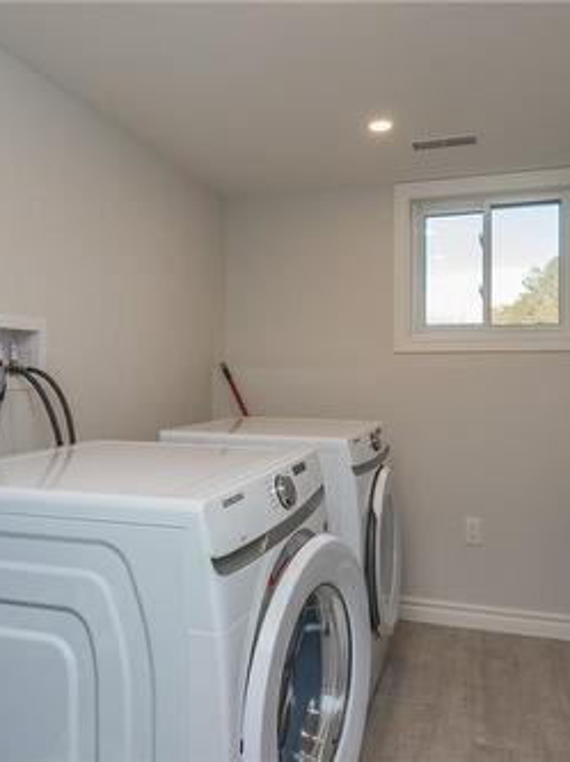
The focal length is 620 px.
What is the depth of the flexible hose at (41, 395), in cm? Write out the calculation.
Edge pixels: (10, 363), (63, 444)
Physical size ≈ 29.4 cm
Size in the image = sqrt((63 - 10)^2 + (444 - 363)^2) = 97 px
Distance from the camera = focal length * physical size / size in the image = 620 * 29.4 / 97 = 187.9 cm
